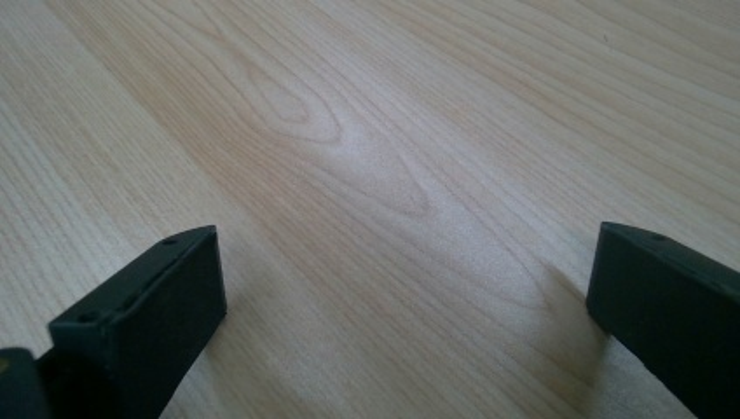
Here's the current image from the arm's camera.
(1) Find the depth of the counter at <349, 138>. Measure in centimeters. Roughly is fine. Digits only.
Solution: 12
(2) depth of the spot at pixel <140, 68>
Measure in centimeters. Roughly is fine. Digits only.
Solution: 13
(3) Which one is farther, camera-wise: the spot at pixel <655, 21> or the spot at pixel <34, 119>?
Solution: spot at pixel <655, 21>
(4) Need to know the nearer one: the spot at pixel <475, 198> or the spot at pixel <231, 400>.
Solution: spot at pixel <231, 400>
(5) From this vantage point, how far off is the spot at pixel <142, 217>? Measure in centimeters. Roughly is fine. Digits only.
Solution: 11
